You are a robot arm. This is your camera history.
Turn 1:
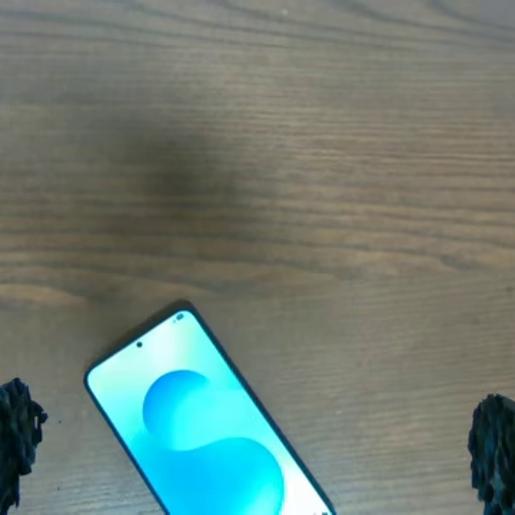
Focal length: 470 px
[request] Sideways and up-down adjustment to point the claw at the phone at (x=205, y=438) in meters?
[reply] 0.027 metres to the left, 0.135 metres down.
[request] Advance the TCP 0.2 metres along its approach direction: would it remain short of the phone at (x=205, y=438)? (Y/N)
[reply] N.
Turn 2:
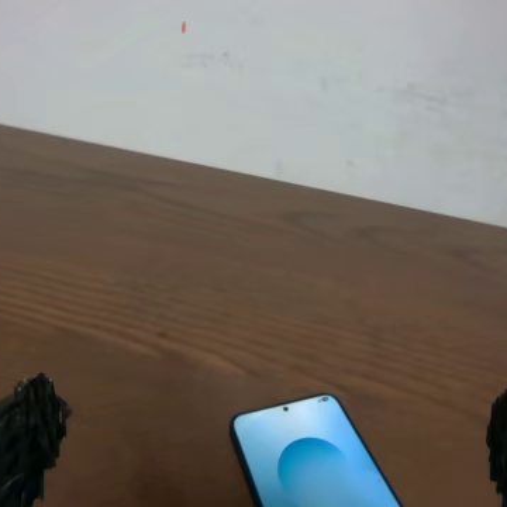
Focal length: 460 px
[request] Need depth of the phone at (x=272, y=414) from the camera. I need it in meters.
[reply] 0.283 metres.
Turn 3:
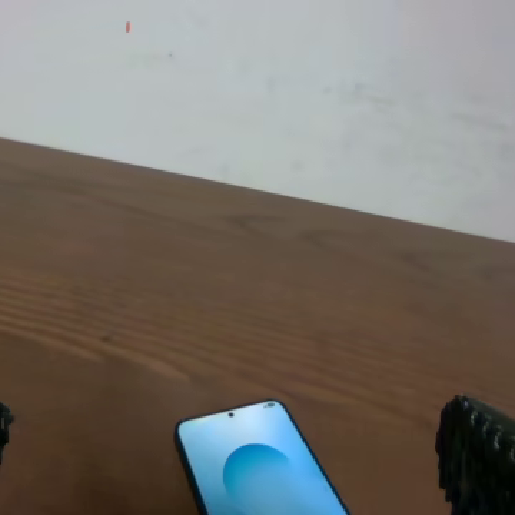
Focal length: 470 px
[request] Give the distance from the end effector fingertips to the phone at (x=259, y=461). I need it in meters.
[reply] 0.190 metres.
